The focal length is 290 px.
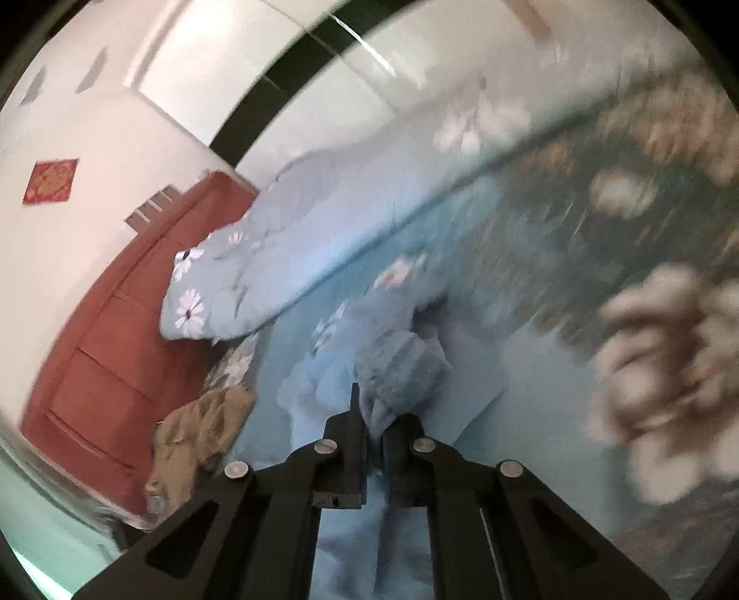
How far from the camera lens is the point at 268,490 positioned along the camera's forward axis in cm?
6.2

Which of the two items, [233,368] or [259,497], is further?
[233,368]

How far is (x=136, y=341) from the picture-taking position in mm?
764

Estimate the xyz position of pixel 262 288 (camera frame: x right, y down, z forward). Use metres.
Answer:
(-0.280, -0.078, 0.716)

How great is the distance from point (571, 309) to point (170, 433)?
0.699m

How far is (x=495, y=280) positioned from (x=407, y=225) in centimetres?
25.0

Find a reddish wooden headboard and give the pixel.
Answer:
(116, 351)

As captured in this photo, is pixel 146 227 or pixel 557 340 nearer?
pixel 557 340

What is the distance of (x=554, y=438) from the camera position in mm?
139

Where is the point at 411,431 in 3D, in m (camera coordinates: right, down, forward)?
(0.014, 0.037, 0.087)

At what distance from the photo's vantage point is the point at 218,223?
4.109 feet

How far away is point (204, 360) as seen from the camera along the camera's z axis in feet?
3.162

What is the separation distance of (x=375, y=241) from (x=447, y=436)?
399mm

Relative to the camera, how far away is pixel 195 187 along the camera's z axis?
4.060ft

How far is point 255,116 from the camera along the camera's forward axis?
1.332 metres

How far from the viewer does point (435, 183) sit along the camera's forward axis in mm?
424

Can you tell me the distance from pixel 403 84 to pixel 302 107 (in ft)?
1.949

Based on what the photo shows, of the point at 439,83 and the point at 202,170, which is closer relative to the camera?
the point at 439,83
